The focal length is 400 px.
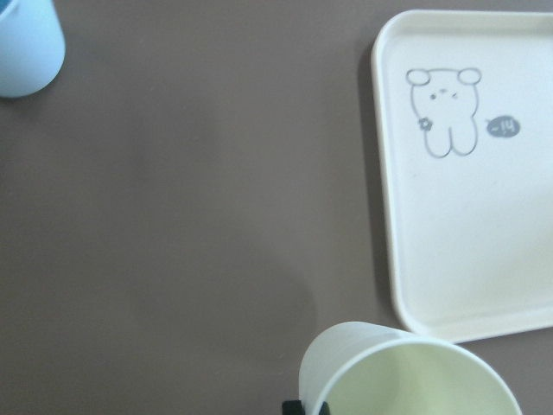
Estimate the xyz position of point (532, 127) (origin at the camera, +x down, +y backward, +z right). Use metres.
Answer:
(-0.062, -0.302, 0.193)

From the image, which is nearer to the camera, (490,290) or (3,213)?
(3,213)

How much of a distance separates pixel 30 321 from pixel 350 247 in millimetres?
197

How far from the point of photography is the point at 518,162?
0.297 m

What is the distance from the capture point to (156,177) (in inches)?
9.71

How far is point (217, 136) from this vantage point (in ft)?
0.839

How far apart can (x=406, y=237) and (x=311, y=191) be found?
0.241ft

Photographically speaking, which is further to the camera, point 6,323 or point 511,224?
point 511,224

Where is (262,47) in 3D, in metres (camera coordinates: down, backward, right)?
(-0.107, -0.265, -0.010)

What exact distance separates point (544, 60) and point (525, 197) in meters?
0.110

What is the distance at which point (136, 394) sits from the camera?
0.775 ft

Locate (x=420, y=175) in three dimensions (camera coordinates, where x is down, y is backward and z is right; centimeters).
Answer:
(-2.4, -28.0, 10.0)

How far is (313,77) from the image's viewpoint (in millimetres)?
271

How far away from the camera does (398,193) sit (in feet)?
0.905

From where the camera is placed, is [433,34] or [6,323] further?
[433,34]

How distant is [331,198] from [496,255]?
129mm

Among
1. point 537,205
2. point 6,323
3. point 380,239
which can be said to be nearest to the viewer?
point 6,323

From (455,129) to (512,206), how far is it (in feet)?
0.232

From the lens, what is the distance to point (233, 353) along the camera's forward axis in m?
0.249

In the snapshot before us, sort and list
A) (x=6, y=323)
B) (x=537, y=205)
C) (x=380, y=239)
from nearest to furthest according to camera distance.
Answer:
(x=6, y=323)
(x=380, y=239)
(x=537, y=205)

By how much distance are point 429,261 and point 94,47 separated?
0.256m

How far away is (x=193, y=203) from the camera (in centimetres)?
25.0

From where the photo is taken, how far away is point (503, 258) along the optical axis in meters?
0.289
